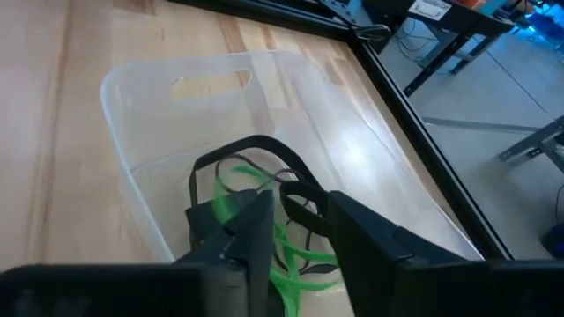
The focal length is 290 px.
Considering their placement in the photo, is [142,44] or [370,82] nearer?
[142,44]

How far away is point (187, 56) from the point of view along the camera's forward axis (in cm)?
27.5

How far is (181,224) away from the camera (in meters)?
0.181

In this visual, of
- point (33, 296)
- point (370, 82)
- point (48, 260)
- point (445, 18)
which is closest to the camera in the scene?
point (33, 296)

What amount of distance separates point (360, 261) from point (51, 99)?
223 millimetres

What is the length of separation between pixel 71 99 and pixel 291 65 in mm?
224

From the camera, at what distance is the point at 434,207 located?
0.299 metres

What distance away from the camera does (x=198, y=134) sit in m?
0.228

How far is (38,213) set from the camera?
15.3 cm

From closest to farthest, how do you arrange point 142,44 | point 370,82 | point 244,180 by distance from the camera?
1. point 244,180
2. point 142,44
3. point 370,82

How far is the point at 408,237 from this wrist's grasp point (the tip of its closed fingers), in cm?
4.4

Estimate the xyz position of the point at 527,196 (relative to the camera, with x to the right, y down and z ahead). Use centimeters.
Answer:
(191.3, 30.9, 219.9)

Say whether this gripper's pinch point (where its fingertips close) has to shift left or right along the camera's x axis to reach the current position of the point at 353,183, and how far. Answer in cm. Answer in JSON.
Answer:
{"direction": "right", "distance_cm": 5.8}

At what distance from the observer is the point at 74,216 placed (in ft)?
0.523

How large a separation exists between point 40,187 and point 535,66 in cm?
539.7

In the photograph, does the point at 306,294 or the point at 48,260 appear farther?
the point at 306,294

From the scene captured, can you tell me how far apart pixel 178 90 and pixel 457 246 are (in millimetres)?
300

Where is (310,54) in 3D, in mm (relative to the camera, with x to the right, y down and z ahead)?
(39, -135, 377)

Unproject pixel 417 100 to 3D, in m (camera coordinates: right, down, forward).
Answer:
(1.133, -0.467, 2.370)

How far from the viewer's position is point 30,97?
18.9 centimetres

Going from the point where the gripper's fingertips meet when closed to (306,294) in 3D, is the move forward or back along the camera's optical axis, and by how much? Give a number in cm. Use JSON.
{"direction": "forward", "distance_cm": 7.9}

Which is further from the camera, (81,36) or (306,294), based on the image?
(81,36)

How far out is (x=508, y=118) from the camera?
292.3cm

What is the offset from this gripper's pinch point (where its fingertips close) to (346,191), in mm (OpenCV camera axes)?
(49, 13, 150)

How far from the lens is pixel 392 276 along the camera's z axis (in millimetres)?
62

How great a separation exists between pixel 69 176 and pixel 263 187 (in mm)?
123

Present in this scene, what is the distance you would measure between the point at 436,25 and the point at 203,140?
1.260 m
